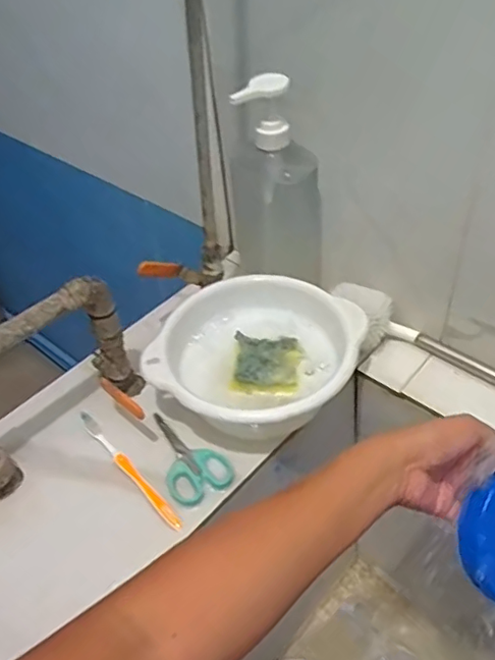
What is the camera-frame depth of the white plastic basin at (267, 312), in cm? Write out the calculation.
Opposite edges: (184, 299), (332, 399)
Real span parallel to the image plane ≈ 18.8 cm
Span in pixels = √((332 − 184)² + (399 − 299)²) = 179 px
Focal length ≈ 580 px
Depth = focal length × real span / span in pixels = 580 × 18.8 / 179 = 60.9 cm
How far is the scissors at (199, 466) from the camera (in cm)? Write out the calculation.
Opposite edges: (155, 421), (234, 472)
Real span parallel to the image plane ≈ 9.6 cm
Span in pixels = √((234 − 155)² + (472 − 421)²) = 94 px
Depth = focal length × real span / span in pixels = 580 × 9.6 / 94 = 59.2 cm
